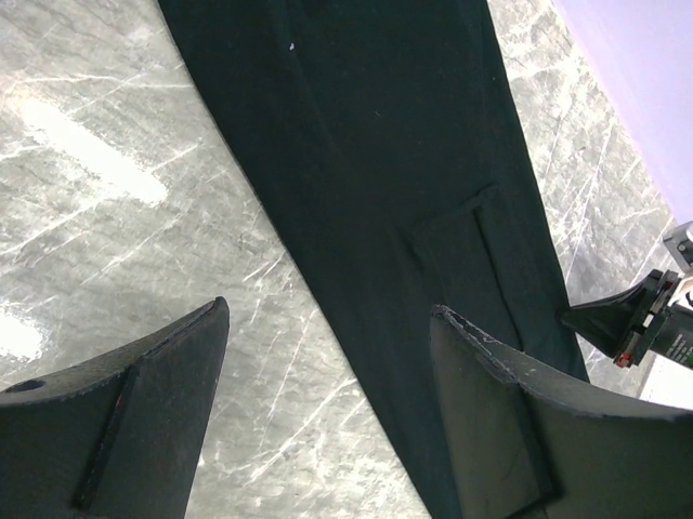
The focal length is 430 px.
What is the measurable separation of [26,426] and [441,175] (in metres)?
0.390

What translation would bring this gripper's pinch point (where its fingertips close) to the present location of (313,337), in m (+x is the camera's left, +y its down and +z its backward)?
(0.020, 0.046, -0.206)

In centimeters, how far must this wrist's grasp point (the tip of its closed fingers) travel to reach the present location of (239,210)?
18.8

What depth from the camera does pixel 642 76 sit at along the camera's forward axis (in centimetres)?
50.9

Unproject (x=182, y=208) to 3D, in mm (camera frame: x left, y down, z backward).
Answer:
(113, -38, -293)

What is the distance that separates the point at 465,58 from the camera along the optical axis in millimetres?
411

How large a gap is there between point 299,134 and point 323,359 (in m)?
0.186

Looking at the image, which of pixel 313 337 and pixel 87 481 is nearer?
pixel 87 481

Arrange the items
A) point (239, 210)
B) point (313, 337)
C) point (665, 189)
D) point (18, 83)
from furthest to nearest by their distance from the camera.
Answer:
1. point (665, 189)
2. point (313, 337)
3. point (239, 210)
4. point (18, 83)

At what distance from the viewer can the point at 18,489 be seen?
0.196ft

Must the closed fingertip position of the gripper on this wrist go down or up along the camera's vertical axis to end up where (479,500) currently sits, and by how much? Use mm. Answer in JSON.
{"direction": "down", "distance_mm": 36}

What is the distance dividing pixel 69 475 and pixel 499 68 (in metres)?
0.489

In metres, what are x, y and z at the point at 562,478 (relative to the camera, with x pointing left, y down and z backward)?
(-0.031, 0.031, -0.060)

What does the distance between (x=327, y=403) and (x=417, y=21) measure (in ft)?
1.147

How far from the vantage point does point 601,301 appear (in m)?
0.484

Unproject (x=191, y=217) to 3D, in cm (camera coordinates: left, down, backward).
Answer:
(10.8, -3.1, -29.6)

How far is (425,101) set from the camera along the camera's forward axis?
1.272 ft

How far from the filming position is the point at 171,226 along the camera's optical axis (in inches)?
11.42

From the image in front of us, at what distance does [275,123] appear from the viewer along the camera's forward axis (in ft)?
1.040

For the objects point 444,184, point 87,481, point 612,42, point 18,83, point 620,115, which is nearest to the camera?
point 87,481

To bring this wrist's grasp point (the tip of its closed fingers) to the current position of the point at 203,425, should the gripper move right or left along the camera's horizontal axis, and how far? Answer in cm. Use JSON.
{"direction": "left", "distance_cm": 3.6}

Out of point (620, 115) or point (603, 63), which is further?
point (620, 115)

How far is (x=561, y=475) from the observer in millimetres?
60

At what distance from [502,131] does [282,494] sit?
0.412 meters

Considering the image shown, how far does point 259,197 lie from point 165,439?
0.238 metres

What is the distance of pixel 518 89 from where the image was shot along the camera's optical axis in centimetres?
46.3
